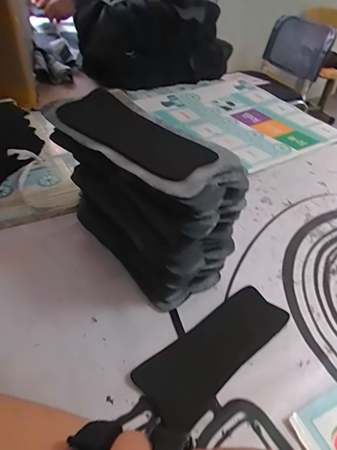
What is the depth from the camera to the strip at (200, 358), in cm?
37.1
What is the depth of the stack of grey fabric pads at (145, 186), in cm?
41.0
